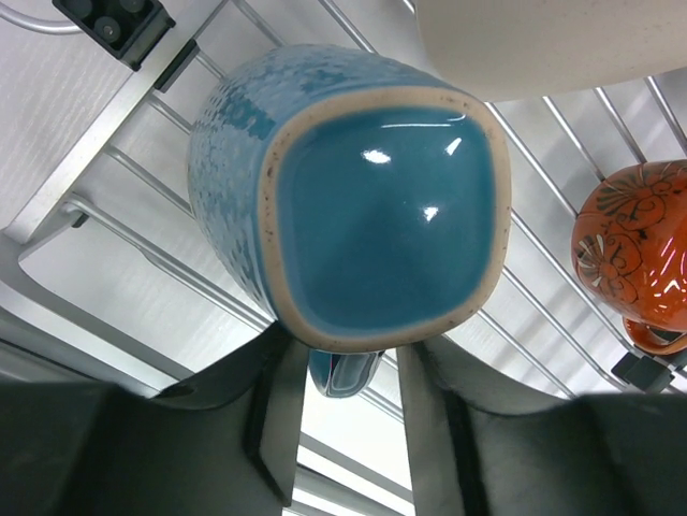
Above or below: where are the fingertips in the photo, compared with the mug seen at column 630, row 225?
Below
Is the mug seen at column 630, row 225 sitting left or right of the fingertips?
Right
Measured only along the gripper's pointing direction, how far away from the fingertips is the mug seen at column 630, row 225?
Approx. 51 millimetres
